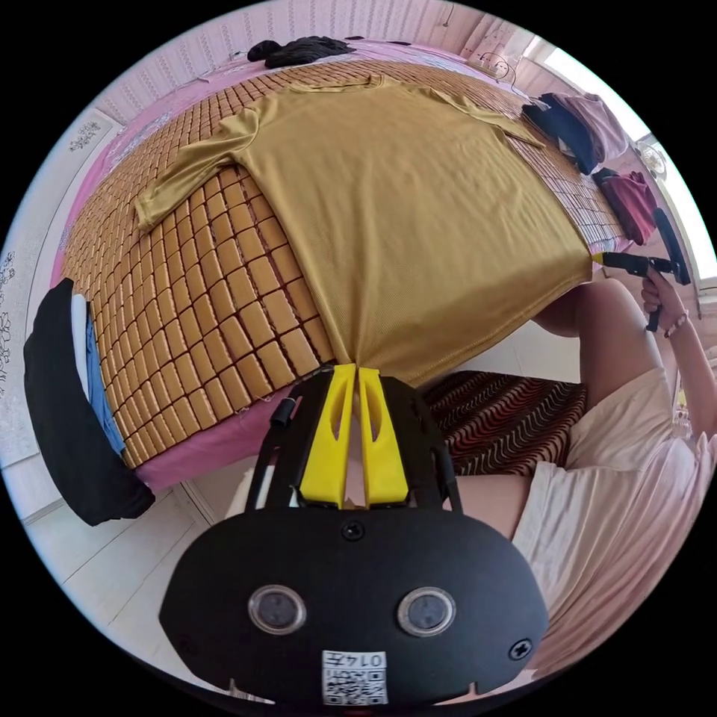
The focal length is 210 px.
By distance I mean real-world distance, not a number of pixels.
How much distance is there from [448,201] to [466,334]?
0.16 metres

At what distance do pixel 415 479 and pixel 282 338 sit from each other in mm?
153

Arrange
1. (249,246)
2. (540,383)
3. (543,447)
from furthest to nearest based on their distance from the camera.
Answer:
(540,383), (543,447), (249,246)

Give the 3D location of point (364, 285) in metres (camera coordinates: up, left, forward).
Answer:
(0.072, -0.002, 0.180)

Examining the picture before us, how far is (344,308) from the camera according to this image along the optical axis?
7.07 inches

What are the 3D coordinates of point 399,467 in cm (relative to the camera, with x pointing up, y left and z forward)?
(-3.5, -1.3, 6.8)

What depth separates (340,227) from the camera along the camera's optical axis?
0.580 ft

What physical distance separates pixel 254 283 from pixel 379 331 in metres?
0.12

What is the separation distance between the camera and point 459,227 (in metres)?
0.19

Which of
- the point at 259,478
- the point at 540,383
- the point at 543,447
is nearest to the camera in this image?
the point at 259,478

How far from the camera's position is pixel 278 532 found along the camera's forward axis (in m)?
0.04

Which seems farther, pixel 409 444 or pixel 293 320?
pixel 293 320

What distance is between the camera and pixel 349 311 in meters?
0.18

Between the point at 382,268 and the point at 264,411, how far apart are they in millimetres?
172

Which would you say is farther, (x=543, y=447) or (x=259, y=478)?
(x=543, y=447)

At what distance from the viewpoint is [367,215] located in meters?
0.18

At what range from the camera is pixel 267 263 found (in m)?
0.17

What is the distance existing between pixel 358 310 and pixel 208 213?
0.701ft

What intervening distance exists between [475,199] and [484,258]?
0.09 metres

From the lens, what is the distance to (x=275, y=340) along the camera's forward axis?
0.17 meters

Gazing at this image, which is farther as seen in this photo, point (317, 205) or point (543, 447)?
point (543, 447)

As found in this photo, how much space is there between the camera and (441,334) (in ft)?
0.66

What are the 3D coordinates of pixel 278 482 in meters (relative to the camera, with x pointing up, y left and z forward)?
(-0.038, 0.027, 0.061)
